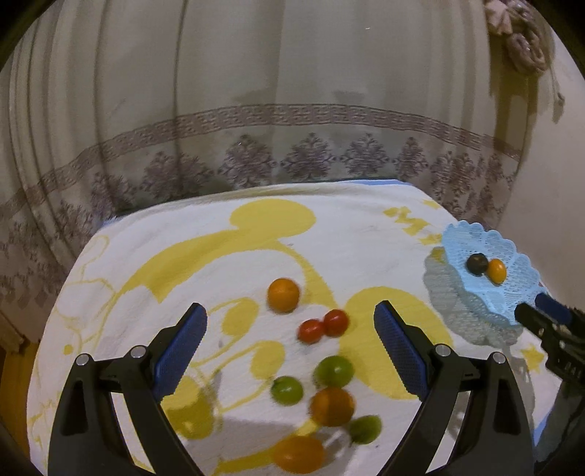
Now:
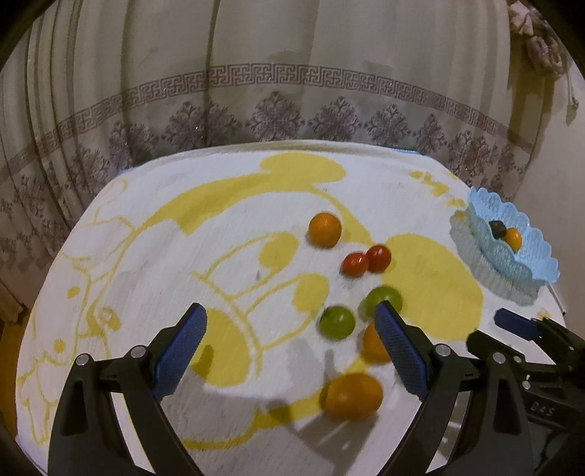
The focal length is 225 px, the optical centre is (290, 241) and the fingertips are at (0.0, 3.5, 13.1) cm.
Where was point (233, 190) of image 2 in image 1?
[202, 251]
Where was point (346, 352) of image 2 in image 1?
[297, 414]
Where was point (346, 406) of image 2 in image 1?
[289, 463]
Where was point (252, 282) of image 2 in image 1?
[215, 349]
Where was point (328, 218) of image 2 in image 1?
[285, 284]
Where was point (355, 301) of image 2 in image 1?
[310, 367]
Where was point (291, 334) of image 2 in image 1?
[248, 398]
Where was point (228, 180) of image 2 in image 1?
[198, 239]
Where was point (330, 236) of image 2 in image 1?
[287, 302]
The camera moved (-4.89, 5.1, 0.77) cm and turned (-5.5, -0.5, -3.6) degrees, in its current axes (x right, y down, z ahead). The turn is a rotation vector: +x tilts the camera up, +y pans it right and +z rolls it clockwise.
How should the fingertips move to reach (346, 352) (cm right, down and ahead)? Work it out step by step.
In image 1: (297, 414)
Lens distortion: too large to triangulate
Depth by eye ≈ 17.1 cm
Right of the camera ≈ 4.8 cm
Down from the camera ≈ 9.4 cm
From the fingertips = (right, down, depth) - fingertips = (4.8, 9.4, 17.1) - (0.0, 3.5, 13.1) = (4.8, 5.9, 4.0) cm
Between the fingers? no
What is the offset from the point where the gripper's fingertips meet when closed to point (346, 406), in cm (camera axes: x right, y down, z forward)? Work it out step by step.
In image 1: (289, 463)
Lens distortion: too large to triangulate
Depth by eye ≈ 11.9 cm
Right of the camera ≈ 3.8 cm
Down from the camera ≈ 11.1 cm
From the fingertips = (right, down, depth) - fingertips = (3.8, 11.1, 11.9) - (0.0, 3.5, 13.1) = (3.8, 7.6, -1.2) cm
Between the fingers? no
